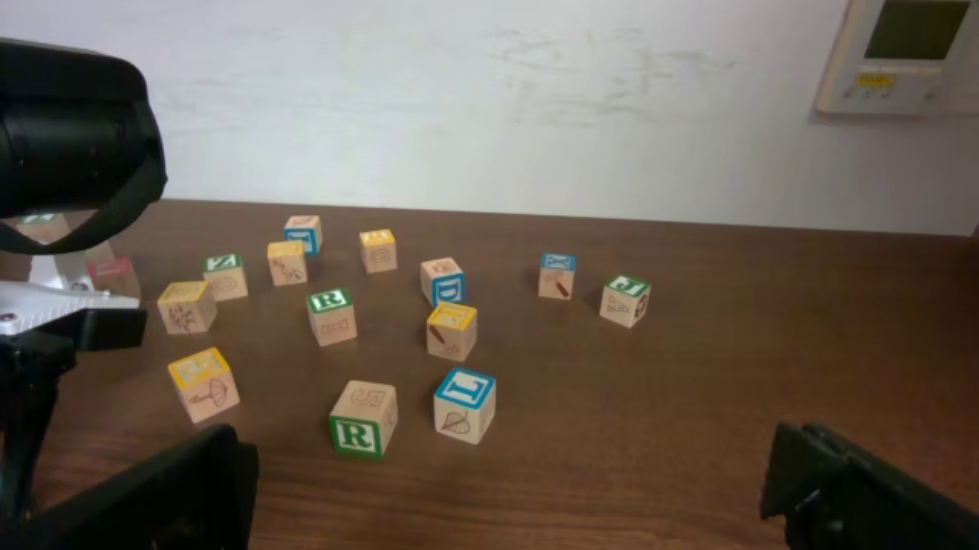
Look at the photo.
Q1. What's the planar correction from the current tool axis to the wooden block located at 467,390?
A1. 1 cm left, 12 cm down

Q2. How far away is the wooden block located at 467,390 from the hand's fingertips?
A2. 21 cm

